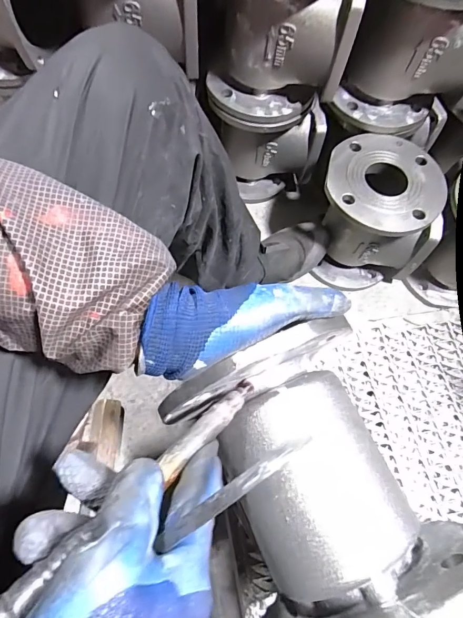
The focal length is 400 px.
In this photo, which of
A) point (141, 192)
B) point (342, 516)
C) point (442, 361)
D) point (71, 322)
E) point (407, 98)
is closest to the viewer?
point (71, 322)

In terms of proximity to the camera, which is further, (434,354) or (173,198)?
(434,354)

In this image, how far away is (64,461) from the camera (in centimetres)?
22.1

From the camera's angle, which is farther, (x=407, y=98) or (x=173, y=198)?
(x=407, y=98)

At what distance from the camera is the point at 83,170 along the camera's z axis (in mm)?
287

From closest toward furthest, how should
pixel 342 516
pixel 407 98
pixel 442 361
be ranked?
pixel 342 516, pixel 442 361, pixel 407 98

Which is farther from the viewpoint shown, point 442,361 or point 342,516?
point 442,361

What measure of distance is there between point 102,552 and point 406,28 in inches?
24.61

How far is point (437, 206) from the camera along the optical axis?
57.1 centimetres

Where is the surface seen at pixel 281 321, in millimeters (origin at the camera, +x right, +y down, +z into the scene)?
(34, 8, 264)

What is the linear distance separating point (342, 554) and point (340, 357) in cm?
24.9

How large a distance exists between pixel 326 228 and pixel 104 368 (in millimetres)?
521

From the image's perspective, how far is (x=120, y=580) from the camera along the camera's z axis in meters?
0.154

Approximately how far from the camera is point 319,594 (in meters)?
0.261

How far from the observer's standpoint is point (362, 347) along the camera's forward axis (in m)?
0.481

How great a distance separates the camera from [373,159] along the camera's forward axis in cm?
58.7

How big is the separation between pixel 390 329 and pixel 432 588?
29.5 centimetres

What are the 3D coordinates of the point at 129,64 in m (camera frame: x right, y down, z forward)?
(-0.070, -0.167, 0.271)

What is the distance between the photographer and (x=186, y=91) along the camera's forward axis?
0.310 metres

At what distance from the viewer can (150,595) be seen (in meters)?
0.161

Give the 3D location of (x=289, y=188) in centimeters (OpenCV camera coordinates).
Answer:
(11.6, -24.2, 79.7)

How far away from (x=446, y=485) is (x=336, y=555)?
240 millimetres

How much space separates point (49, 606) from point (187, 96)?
1.063 ft
